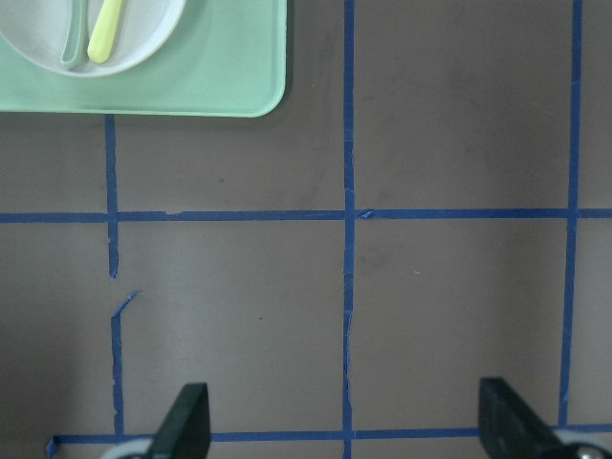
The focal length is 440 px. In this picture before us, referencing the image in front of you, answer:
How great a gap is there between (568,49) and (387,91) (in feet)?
0.63

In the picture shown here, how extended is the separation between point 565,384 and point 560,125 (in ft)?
0.91

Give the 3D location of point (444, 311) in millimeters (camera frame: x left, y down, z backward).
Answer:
(-145, 85, -472)

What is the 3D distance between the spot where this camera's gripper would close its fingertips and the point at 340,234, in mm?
308

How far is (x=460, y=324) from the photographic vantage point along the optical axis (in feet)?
1.55

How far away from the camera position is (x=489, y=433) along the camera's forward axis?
0.14m

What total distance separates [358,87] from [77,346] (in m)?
0.40

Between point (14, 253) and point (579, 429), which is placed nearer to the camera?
point (14, 253)

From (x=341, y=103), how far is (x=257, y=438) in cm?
36.5

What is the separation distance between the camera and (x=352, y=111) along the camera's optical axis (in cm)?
45.4

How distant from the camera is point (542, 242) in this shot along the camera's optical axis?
469 mm

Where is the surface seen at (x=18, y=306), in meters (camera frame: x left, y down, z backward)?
(0.299, 0.078, -0.458)

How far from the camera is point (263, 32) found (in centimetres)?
44.5

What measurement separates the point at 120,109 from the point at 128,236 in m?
0.13

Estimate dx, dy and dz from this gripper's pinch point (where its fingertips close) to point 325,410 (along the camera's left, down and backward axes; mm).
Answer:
(-7, 135, -316)

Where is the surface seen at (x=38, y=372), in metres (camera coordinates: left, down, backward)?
(0.282, 0.148, -0.464)

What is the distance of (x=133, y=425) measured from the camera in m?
0.47

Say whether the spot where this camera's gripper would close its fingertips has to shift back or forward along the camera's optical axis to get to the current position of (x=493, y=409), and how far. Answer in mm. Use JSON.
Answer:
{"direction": "back", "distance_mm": 26}

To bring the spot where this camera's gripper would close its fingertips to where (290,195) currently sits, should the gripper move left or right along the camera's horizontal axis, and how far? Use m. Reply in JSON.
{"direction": "left", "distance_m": 0.030}

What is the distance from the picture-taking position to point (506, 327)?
47.5 centimetres

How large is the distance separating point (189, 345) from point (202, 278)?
0.238 ft

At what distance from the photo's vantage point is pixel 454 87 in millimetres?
454

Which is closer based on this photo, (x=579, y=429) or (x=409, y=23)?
(x=409, y=23)

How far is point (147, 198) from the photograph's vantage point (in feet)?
1.49
